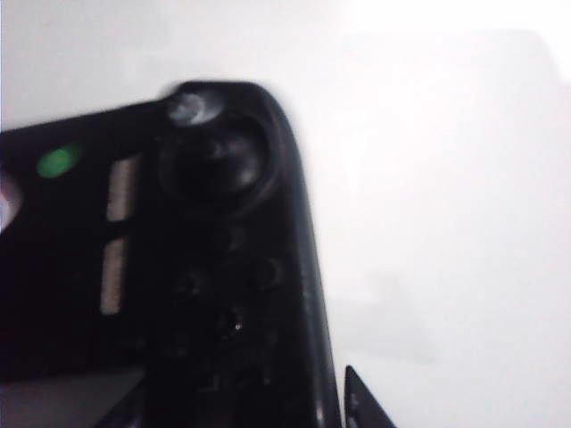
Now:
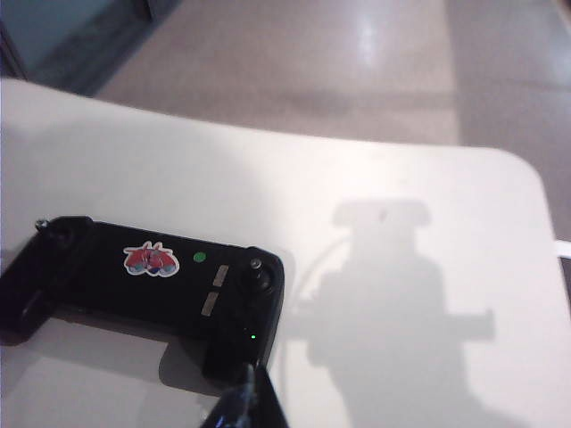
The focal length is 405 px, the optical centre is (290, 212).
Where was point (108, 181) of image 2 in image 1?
out of view
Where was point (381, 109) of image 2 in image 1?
out of view
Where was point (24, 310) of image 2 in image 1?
out of view
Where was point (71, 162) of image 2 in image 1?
out of view
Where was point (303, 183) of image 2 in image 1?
out of view
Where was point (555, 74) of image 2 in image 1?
out of view
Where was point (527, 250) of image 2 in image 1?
out of view
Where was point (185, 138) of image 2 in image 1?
out of view
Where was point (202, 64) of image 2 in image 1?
out of view
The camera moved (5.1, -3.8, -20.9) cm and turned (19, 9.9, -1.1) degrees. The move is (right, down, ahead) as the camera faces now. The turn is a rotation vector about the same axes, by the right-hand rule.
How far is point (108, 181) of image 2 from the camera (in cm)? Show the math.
Same point in image 1: out of view, so can't triangulate
Depth ~ 43.7 cm
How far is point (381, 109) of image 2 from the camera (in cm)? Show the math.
Same point in image 1: out of view, so can't triangulate
Depth ~ 176.7 cm
